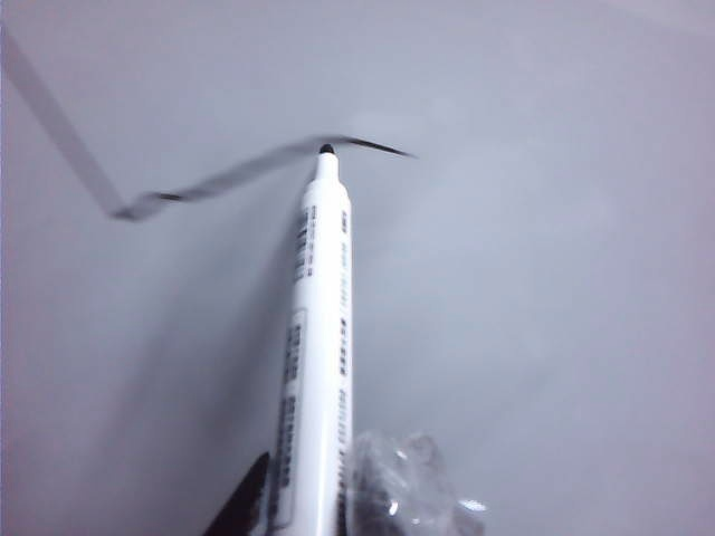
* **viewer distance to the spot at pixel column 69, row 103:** 17 cm
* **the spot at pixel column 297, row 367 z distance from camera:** 11 cm
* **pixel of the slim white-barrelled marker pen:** column 318, row 336
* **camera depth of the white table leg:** Not in this picture
